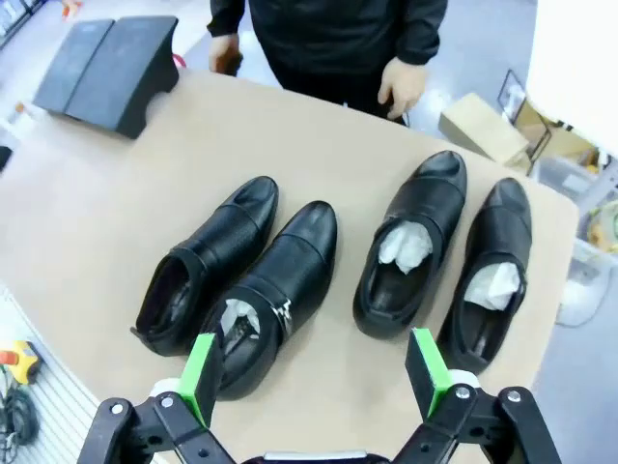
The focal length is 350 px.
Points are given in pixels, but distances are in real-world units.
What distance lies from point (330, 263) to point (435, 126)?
4.377 feet

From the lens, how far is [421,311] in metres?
0.410

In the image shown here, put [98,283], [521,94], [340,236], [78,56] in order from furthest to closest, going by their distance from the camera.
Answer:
[521,94] → [78,56] → [98,283] → [340,236]

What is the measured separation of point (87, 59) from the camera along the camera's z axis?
23.64 inches

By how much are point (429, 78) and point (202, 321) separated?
5.557 ft

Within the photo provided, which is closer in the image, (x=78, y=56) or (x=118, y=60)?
(x=118, y=60)

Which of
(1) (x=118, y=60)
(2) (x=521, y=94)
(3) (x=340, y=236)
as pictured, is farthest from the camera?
(2) (x=521, y=94)

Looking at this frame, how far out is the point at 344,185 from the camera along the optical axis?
488 mm

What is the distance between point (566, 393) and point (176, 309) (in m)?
1.522

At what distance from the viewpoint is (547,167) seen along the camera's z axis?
1.269m

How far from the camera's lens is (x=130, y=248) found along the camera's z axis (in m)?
0.510

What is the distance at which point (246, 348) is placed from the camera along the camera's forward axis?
35.8 centimetres

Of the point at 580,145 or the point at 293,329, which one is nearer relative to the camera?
the point at 293,329

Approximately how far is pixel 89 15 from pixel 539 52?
14.020 feet

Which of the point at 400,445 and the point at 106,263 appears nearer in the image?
the point at 400,445

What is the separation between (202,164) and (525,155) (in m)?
1.306

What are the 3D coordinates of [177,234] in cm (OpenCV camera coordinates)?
(-19.9, -0.8, 50.4)

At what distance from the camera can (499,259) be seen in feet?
1.049

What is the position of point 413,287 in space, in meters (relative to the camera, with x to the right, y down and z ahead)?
(0.113, 0.052, 0.365)

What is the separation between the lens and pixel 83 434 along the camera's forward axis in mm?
539

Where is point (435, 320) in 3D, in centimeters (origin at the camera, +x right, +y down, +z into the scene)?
(15.5, 9.9, 40.3)

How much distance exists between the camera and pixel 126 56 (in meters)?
0.558

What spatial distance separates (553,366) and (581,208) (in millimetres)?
765
